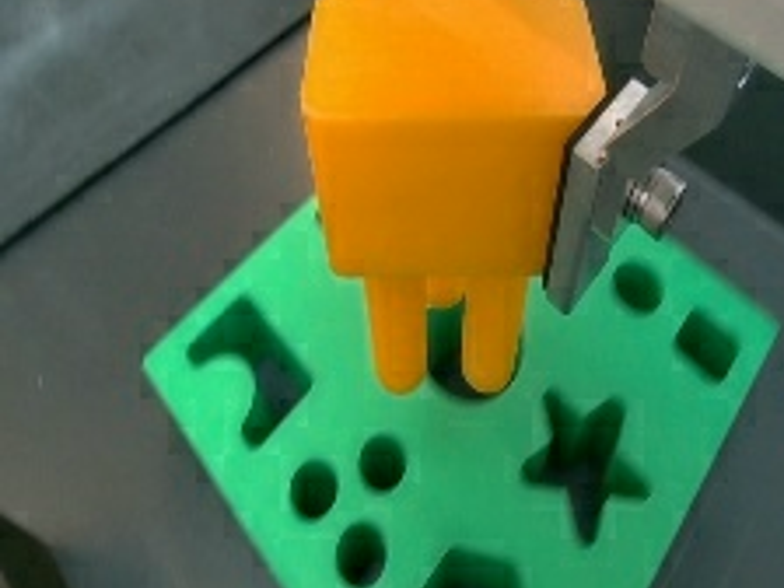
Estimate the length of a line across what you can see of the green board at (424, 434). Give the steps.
Physical size ≈ 24.1 cm
Opposite edges: (189, 314), (662, 556)
Size in the image = √((662 - 189)² + (556 - 314)²) = 531 px
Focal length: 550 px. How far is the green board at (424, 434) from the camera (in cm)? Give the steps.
Distance = focal length · physical size / size in the image = 550 · 24.1 / 531 = 25.0 cm
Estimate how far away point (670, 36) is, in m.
0.09
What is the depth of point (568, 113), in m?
0.11
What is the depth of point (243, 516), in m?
0.24
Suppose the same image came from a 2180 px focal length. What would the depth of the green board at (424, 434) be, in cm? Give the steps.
Distance = focal length · physical size / size in the image = 2180 · 24.1 / 531 = 98.9 cm
